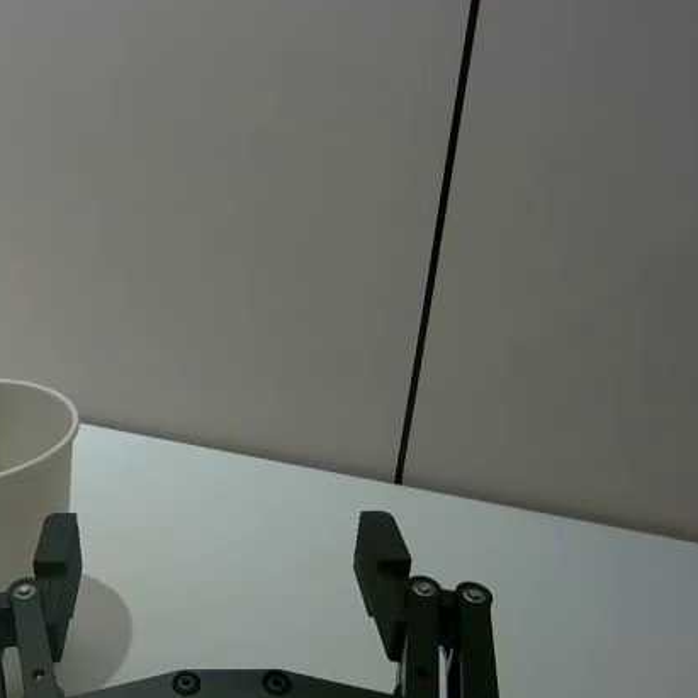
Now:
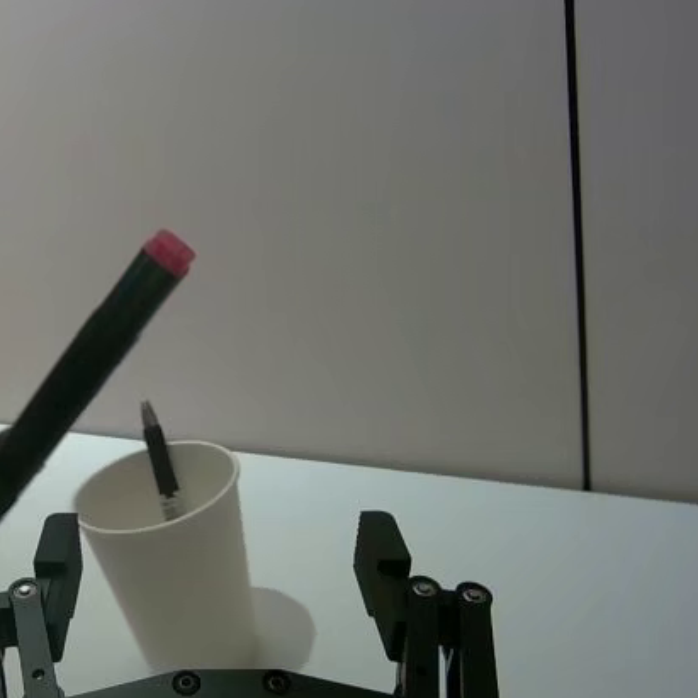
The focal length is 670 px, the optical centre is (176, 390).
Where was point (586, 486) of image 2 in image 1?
[398, 479]
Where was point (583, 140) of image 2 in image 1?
[464, 123]
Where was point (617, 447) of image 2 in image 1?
[432, 443]
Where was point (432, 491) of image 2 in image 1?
[250, 474]
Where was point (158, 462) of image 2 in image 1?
out of view
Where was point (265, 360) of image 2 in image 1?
[86, 311]
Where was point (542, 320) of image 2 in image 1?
[389, 305]
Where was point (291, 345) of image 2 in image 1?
[119, 298]
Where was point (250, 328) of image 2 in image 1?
[74, 271]
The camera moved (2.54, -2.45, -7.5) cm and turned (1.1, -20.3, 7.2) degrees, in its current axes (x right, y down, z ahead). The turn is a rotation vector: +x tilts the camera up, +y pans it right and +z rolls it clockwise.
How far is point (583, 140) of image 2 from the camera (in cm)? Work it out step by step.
Match in image 1: (464, 123)
Lens distortion: small
Without the rotation = (464, 123) rotated by (-1.1, 20.3, -7.2) degrees = (758, 14)
Shift in x = 758 - 583 = 175 px
Pixels from centre = 758 - 176 = 582 px
Depth = (focal length * move right - pixels from centre * move ahead) / shift = (670 * 2.54 - 582 * (-7.5)) / 175 = (1701.8 - (-4365)) / 175 = 6066.8 / 175 = 34.7 cm
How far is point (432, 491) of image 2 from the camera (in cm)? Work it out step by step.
Match in image 1: (250, 474)
Lens distortion: small
Without the rotation = (250, 474) rotated by (-1.1, 20.3, -7.2) degrees = (524, 470)
Shift in x = 524 - 432 = 92 px
Pixels from centre = 524 - 176 = 348 px
Depth = (focal length * move right - pixels from centre * move ahead) / shift = (670 * 2.54 - 348 * (-7.5)) / 92 = (1701.8 - (-2610)) / 92 = 4311.8 / 92 = 46.9 cm
